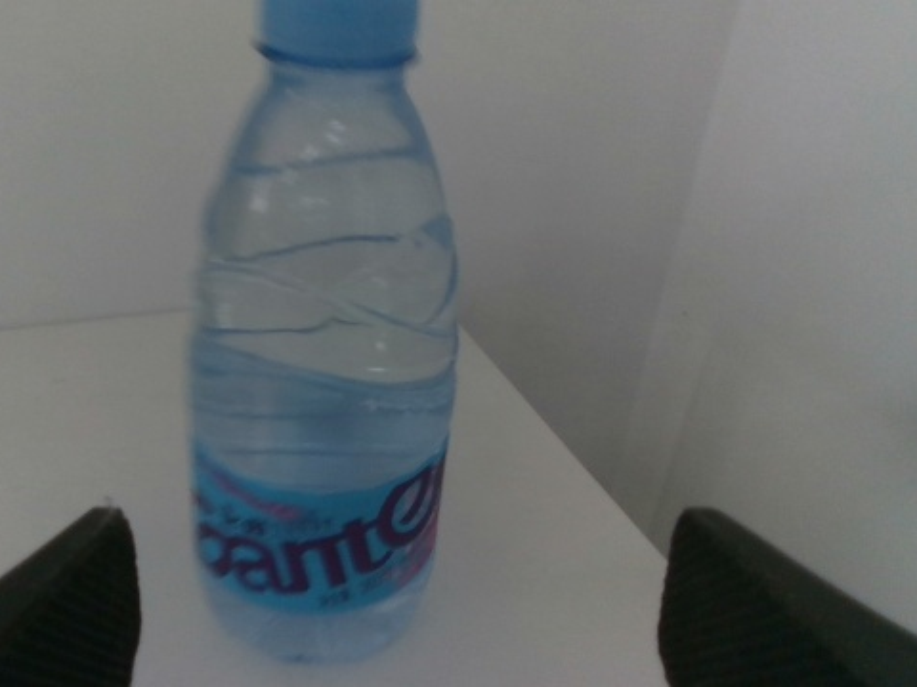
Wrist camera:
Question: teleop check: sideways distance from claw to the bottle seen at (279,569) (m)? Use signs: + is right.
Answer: -0.024

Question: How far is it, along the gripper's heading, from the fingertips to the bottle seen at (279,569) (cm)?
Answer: 6.6

